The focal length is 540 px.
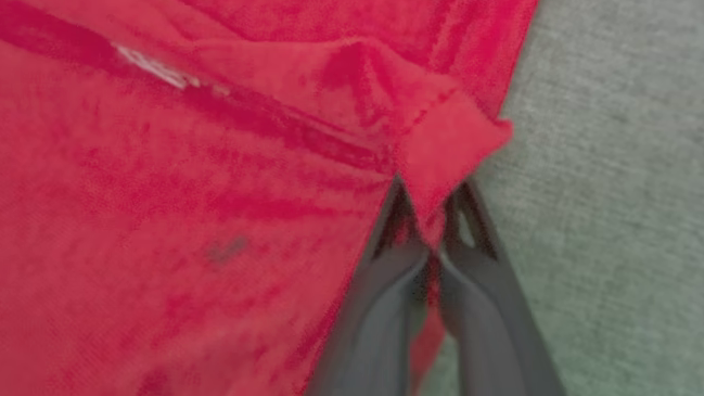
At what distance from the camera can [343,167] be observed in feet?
0.34

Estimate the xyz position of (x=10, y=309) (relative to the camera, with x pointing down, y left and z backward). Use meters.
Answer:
(0.021, 0.065, -0.112)

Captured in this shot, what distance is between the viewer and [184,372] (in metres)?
0.11

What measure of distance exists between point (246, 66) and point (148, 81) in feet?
0.07

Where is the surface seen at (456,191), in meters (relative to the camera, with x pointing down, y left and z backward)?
(-0.001, -0.018, -0.091)

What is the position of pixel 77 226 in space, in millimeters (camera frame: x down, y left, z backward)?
(5, 54, -112)

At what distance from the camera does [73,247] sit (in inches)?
4.41

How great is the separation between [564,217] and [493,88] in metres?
0.03

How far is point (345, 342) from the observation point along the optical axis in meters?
0.07

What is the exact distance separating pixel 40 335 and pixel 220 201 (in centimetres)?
4.2

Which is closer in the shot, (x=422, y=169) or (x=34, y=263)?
(x=422, y=169)

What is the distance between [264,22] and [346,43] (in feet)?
0.07

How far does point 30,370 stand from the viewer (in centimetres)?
11.0

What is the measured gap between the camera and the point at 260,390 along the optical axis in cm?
10.3

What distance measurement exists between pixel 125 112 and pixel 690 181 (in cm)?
11.5

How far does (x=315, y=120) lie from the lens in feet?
0.34

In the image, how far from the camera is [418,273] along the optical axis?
7.9 centimetres

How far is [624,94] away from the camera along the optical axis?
100 millimetres
